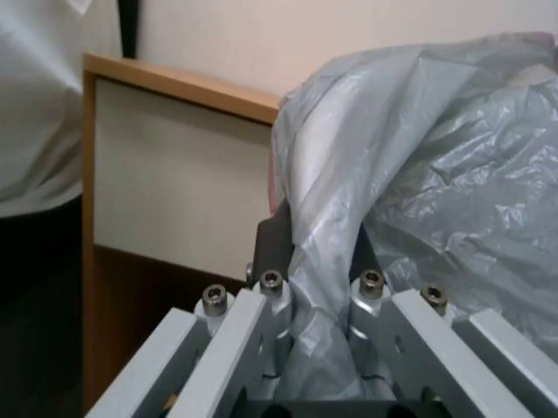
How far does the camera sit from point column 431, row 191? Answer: It's about 148 mm away.
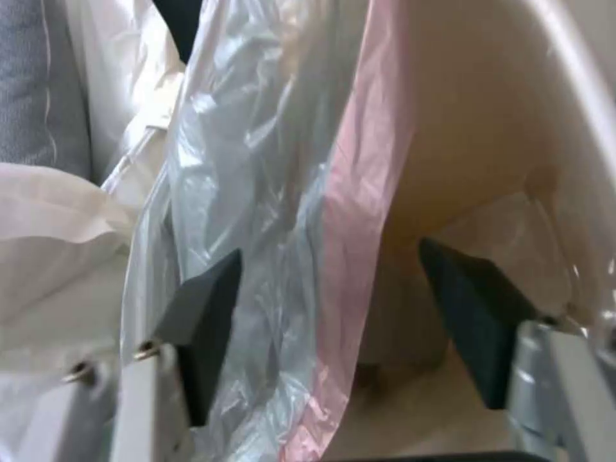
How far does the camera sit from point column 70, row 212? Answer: It's about 347 mm away.
